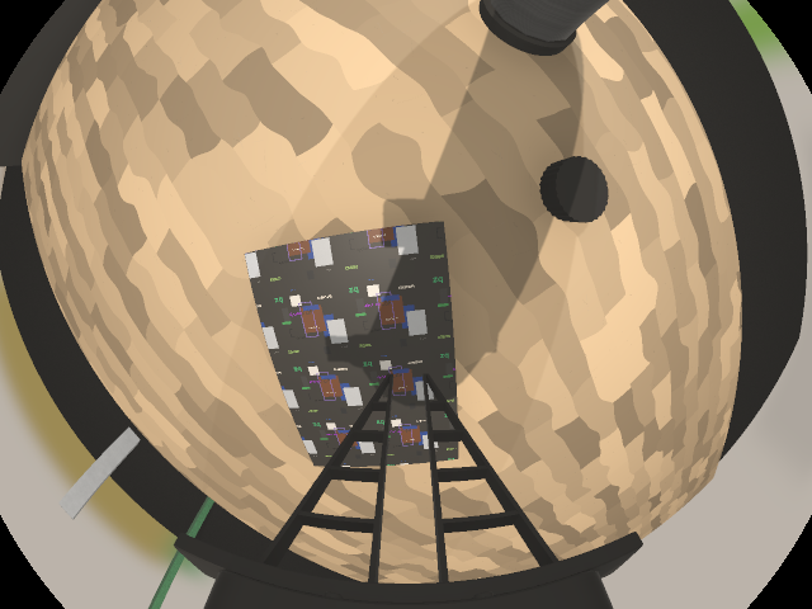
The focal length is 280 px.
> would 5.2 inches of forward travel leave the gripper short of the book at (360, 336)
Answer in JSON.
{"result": false}
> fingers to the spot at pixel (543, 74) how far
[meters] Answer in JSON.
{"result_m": 0.267}
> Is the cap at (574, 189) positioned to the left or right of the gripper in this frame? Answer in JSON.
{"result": "right"}
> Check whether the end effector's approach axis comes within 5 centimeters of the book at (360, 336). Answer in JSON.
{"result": true}
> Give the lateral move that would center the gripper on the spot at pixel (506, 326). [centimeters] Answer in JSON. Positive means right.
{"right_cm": 8.5}
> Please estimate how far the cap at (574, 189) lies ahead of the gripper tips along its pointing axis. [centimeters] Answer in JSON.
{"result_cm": 4.9}
